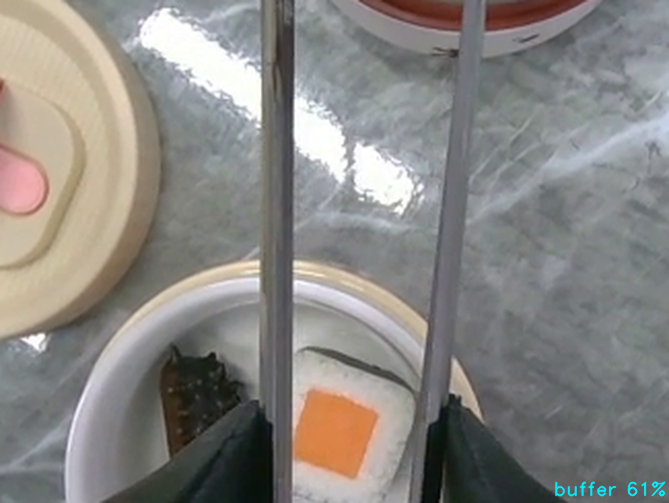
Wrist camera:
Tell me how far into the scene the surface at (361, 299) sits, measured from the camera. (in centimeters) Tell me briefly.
Estimated at 20.7 cm.
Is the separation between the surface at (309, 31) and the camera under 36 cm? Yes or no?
yes
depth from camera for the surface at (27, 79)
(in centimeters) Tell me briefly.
The camera is 26.0 cm from the surface at (27, 79).
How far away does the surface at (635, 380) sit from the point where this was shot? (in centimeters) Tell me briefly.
The surface at (635, 380) sits about 25.3 cm away.
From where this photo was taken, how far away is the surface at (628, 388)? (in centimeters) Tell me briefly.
The surface at (628, 388) sits about 25.3 cm away.
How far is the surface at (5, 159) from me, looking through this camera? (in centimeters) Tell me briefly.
The depth is 25.3 cm.
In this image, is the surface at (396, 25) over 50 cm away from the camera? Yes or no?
no
